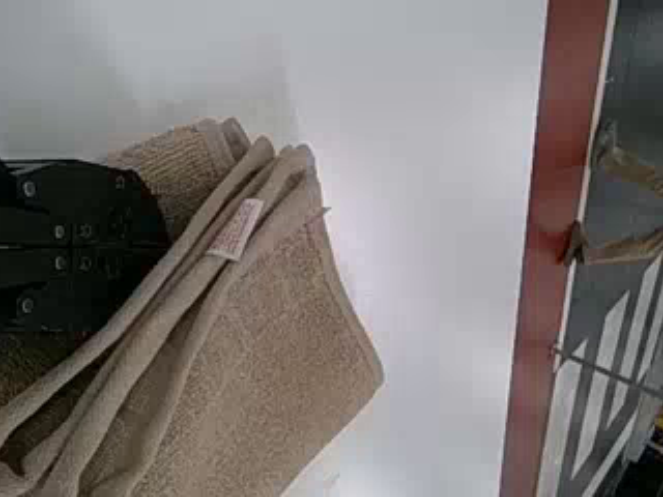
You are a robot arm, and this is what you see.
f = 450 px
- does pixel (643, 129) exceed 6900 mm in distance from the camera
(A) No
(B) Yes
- A
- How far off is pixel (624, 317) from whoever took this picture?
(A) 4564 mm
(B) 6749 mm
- A
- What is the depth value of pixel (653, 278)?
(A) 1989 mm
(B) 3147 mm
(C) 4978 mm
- C
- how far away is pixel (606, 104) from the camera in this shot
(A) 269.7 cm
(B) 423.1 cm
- A
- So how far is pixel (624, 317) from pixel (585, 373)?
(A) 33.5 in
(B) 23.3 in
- A
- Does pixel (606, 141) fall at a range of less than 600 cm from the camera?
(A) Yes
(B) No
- A
